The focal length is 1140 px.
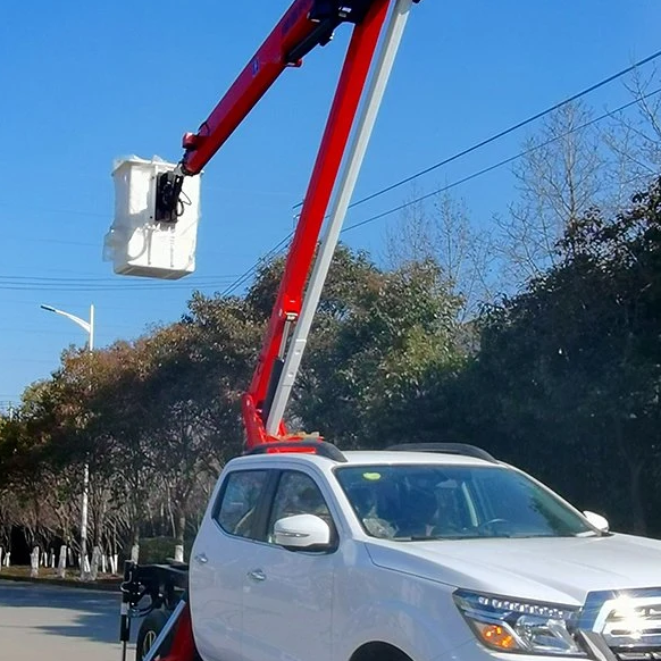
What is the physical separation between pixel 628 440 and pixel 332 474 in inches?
440

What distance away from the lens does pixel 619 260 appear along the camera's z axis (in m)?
15.9

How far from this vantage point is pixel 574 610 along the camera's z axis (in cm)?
459

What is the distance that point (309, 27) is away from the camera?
911 cm

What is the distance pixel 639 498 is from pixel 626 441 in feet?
3.15

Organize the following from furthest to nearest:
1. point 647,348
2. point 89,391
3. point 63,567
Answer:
point 63,567
point 89,391
point 647,348

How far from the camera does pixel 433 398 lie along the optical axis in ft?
62.5

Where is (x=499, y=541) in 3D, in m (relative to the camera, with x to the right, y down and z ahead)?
(0.86, 1.07, 5.74)

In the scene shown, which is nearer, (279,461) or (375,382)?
(279,461)

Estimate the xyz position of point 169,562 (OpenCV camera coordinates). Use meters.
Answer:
(-1.34, 1.94, 9.38)

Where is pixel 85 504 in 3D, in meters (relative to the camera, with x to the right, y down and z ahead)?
(-7.73, 5.50, 35.52)

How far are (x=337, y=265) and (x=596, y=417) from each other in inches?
428

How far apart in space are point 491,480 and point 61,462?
26.8m

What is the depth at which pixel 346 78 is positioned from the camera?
28.8 ft

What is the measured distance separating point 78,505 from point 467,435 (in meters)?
28.0

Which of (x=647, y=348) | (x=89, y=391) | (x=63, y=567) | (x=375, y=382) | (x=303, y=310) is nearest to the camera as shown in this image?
(x=303, y=310)

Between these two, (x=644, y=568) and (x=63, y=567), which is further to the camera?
(x=63, y=567)

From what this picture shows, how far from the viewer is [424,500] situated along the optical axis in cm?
619

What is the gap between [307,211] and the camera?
8.89 m

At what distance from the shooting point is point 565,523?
20.9 ft

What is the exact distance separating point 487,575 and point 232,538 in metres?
2.56

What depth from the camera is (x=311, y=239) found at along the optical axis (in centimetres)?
896
